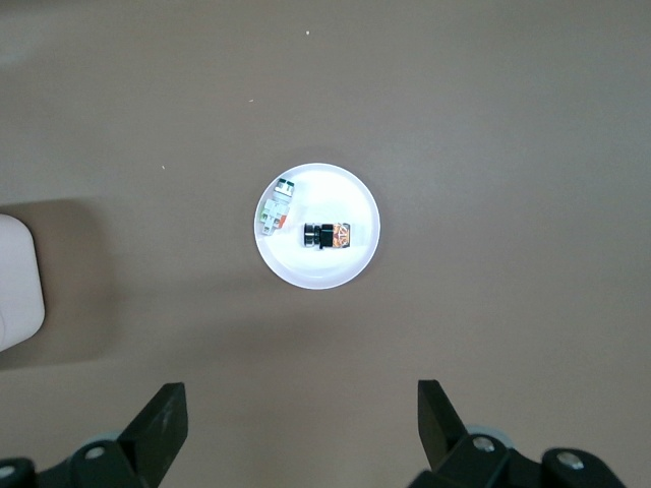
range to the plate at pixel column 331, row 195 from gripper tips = 0.44 metres
